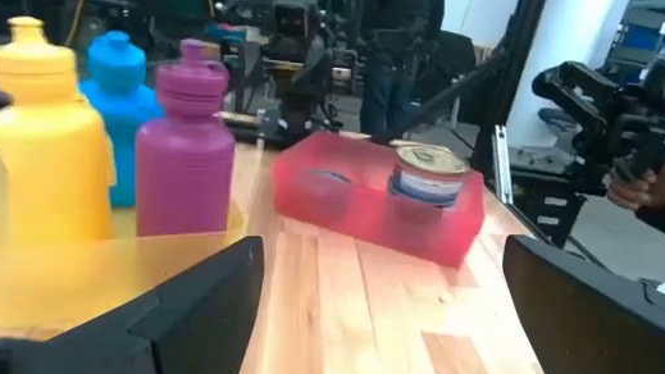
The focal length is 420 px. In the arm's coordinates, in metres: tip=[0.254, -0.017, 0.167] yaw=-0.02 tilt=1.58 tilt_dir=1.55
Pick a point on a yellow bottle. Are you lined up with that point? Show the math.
Yellow bottle: at (45, 132)
Spot straight below the gripper: below the picture
Offset right in the picture ≈ -0.211 m
Offset up in the picture ≈ 0.170 m
Picture right, in the arm's axes = (cos(yaw), sin(yaw)) = (cos(-0.02), sin(-0.02)) = (1.000, -0.020)
Picture up, in the arm's axes = (-sin(yaw), cos(yaw)) = (0.020, 1.000)
Move = offset right · picture right + offset up · picture up = -0.211 · (1.000, -0.020) + 0.170 · (0.020, 1.000) = (-0.208, 0.174) m
Target = tip + move = (0.254, -0.017) + (-0.208, 0.174) = (0.046, 0.157) m
Length of the move = √((-0.208)² + 0.174²) = 0.271 m
Lined up (within 0.02 m)? 0.271 ≥ 0.02, so no
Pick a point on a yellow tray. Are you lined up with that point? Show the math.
Yellow tray: at (41, 287)
Spot straight below the gripper: below the picture
Offset right in the picture ≈ -0.199 m
Offset up in the picture ≈ 0.140 m
Picture right, in the arm's axes = (cos(yaw), sin(yaw)) = (cos(-0.02), sin(-0.02)) = (1.000, -0.020)
Picture up, in the arm's axes = (-sin(yaw), cos(yaw)) = (0.020, 1.000)
Move = offset right · picture right + offset up · picture up = -0.199 · (1.000, -0.020) + 0.140 · (0.020, 1.000) = (-0.196, 0.144) m
Target = tip + move = (0.254, -0.017) + (-0.196, 0.144) = (0.058, 0.127) m
Length of the move = √((-0.196)² + 0.144²) = 0.243 m
Lined up (within 0.02 m)? 0.243 ≥ 0.02, so no
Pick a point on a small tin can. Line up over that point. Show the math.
Small tin can: at (429, 172)
Spot straight below the gripper: below the picture
Offset right in the picture ≈ 0.085 m
Offset up in the picture ≈ 0.335 m
Picture right, in the arm's axes = (cos(yaw), sin(yaw)) = (cos(-0.02), sin(-0.02)) = (1.000, -0.020)
Picture up, in the arm's axes = (-sin(yaw), cos(yaw)) = (0.020, 1.000)
Move = offset right · picture right + offset up · picture up = 0.085 · (1.000, -0.020) + 0.335 · (0.020, 1.000) = (0.092, 0.333) m
Target = tip + move = (0.254, -0.017) + (0.092, 0.333) = (0.346, 0.316) m
Length of the move = √(0.092² + 0.333²) = 0.345 m
Lined up before the move (within 0.02 m)? 0.345 ≥ 0.02, so no
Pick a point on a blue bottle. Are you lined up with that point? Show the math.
Blue bottle: at (122, 99)
Spot straight below the gripper: below the picture
Offset right in the picture ≈ -0.228 m
Offset up in the picture ≈ 0.298 m
Picture right, in the arm's axes = (cos(yaw), sin(yaw)) = (cos(-0.02), sin(-0.02)) = (1.000, -0.020)
Picture up, in the arm's axes = (-sin(yaw), cos(yaw)) = (0.020, 1.000)
Move = offset right · picture right + offset up · picture up = -0.228 · (1.000, -0.020) + 0.298 · (0.020, 1.000) = (-0.222, 0.303) m
Target = tip + move = (0.254, -0.017) + (-0.222, 0.303) = (0.032, 0.286) m
Length of the move = √((-0.222)² + 0.303²) = 0.376 m
Lined up (within 0.02 m)? 0.376 ≥ 0.02, so no
